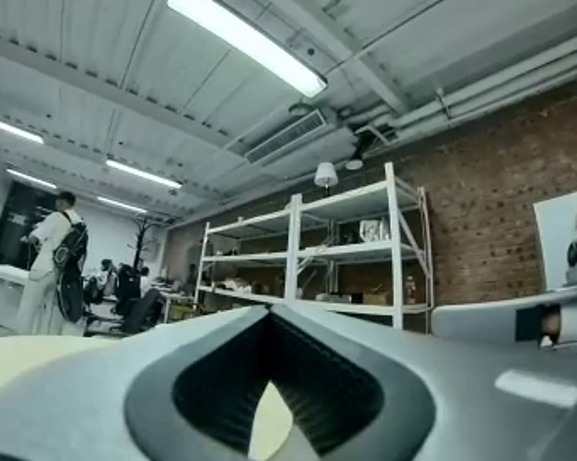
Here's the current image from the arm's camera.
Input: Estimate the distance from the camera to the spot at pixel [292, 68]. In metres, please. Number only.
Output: 1.5
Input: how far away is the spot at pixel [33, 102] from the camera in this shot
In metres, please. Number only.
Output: 2.2
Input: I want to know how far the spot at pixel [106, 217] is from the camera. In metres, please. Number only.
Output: 4.7
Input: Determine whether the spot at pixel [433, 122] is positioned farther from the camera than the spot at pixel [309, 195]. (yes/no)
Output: no
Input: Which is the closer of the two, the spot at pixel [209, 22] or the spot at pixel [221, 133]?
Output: spot at pixel [209, 22]
